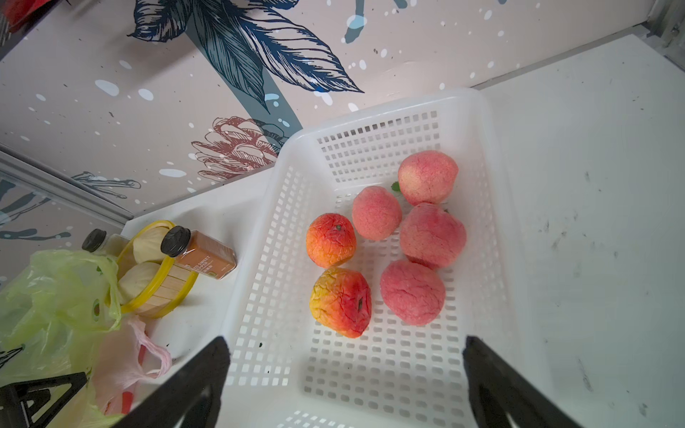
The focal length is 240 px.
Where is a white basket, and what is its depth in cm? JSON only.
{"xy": [305, 378], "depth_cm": 28.7}
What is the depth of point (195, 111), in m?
0.481
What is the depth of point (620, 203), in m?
0.245
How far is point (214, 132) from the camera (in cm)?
51.7
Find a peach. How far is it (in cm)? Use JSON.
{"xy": [341, 293], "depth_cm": 24.9}
